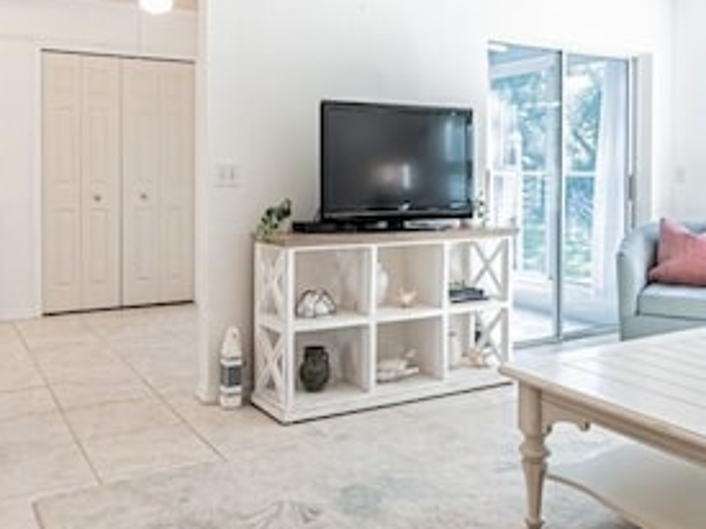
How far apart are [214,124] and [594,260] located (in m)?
3.13

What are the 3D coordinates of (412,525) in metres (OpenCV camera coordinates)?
(0.20, 0.83, 2.50)

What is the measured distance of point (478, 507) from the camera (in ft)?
8.60

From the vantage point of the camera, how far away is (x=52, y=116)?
5.86 m

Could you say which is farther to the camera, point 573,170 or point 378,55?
point 573,170

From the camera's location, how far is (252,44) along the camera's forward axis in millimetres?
3681

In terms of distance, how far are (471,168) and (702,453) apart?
2.46 meters

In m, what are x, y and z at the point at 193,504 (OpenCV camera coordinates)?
(-0.54, 0.81, 2.70)

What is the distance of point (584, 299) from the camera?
540cm

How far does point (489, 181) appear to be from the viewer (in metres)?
4.66

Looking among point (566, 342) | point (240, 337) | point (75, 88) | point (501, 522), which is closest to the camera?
point (501, 522)

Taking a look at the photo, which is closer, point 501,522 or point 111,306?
point 501,522

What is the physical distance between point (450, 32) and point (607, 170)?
1.85 m

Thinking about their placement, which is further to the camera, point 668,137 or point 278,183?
point 668,137

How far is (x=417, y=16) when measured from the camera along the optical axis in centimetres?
415

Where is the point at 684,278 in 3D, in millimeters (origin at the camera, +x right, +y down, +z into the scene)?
(2045, 74, 4493)

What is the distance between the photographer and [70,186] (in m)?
6.00

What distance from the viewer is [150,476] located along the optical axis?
296 centimetres

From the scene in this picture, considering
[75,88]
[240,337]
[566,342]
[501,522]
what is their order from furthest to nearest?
[75,88]
[566,342]
[240,337]
[501,522]

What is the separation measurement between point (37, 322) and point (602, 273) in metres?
4.22

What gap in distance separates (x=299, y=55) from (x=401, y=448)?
201 centimetres

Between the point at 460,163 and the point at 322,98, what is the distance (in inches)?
33.0

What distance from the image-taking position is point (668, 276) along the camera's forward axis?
4.54m
